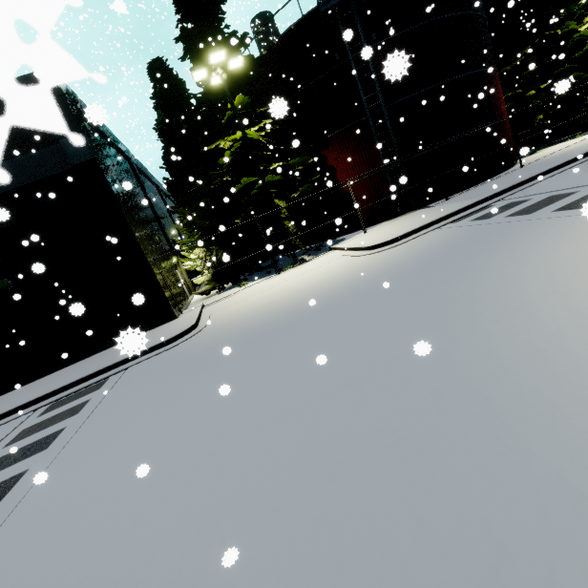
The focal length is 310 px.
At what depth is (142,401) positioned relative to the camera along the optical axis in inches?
261

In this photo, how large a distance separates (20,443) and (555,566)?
9881 mm

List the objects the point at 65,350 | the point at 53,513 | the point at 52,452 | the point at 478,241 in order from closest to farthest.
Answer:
the point at 53,513, the point at 52,452, the point at 478,241, the point at 65,350

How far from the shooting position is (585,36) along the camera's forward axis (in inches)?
787

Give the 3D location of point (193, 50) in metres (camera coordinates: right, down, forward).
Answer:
(-5.27, -12.76, 15.86)

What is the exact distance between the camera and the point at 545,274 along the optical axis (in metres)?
5.05

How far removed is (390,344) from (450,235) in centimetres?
681

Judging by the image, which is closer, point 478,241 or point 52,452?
point 52,452

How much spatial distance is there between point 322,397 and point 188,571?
2245mm

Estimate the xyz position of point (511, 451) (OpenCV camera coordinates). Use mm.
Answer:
(1735, 1255, 2473)

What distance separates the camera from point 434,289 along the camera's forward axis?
620 cm

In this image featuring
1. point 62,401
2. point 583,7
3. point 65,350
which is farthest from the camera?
point 583,7

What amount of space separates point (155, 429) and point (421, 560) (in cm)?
453

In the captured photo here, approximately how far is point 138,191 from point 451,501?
73.2 feet

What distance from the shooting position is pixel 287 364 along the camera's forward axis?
557 centimetres

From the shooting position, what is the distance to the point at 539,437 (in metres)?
2.50

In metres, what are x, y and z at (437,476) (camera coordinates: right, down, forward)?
(1.17, 1.49, 2.51)

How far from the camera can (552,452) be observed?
2.34 meters

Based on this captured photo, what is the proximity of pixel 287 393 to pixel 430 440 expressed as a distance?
2.23m

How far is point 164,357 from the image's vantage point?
9.43m

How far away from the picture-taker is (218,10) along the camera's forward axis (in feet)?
56.0

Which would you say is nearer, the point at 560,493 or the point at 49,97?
the point at 49,97
